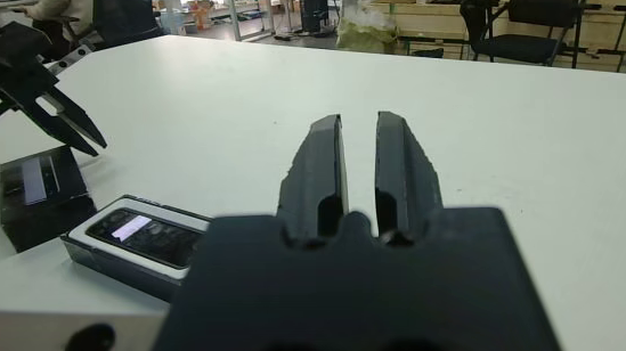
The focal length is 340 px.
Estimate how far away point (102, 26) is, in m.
2.019
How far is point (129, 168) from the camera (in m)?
0.328
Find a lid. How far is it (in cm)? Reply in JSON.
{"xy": [39, 192], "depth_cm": 25.2}
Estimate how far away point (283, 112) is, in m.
0.445
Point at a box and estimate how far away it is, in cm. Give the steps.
Pixel: (103, 247)
Endpoints: (114, 279), (148, 200)
Size in the image = sqrt((148 - 114)^2 + (279 - 200)^2) = 86 px
Physical size: about 5.5 cm
Depth = focal length * physical size / size in the image = 340 * 5.5 / 86 = 21.7 cm
